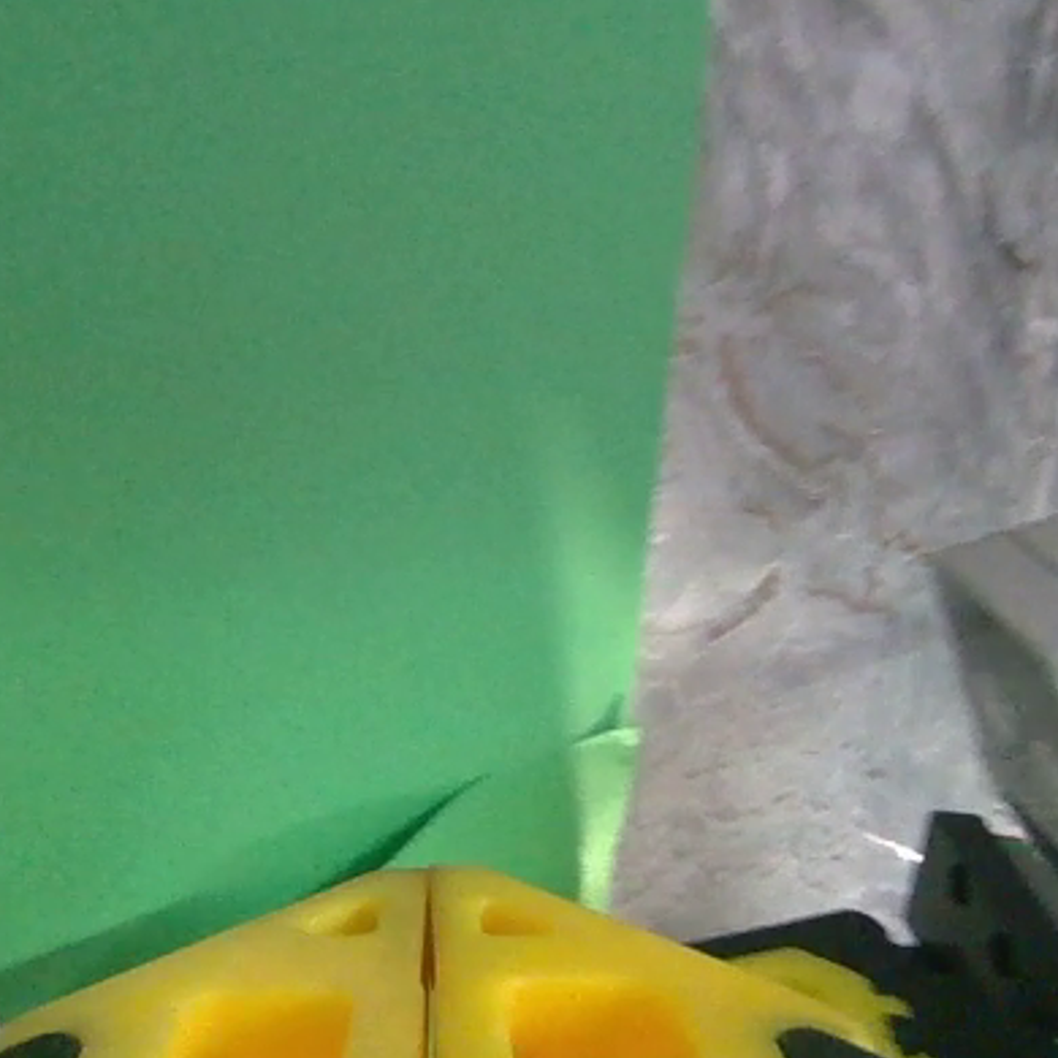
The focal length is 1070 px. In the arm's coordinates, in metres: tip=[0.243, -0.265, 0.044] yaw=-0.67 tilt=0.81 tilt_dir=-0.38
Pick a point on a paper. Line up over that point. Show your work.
Paper: at (272, 185)
Spot straight below the gripper: (230, 809)
Gap right in the image ≈ 0.007 m
Gap up in the image ≈ 0.064 m
Image right, in the arm's axes = (cos(yaw), sin(yaw)) = (cos(-0.67), sin(-0.67)) = (0.784, -0.621)
Image up, in the arm's axes = (-sin(yaw), cos(yaw)) = (0.621, 0.784)
Move = gap right × image right + gap up × image up = 0.007 × (0.784, -0.621) + 0.064 × (0.621, 0.784) = (0.045, 0.046) m
Goal = tip + move = (0.243, -0.265) + (0.045, 0.046) = (0.288, -0.219) m
Distance to move = √(0.045² + 0.046²) = 0.064 m
Lined up to begin with (within 0.02 m)? 0.064 ≥ 0.02, so no
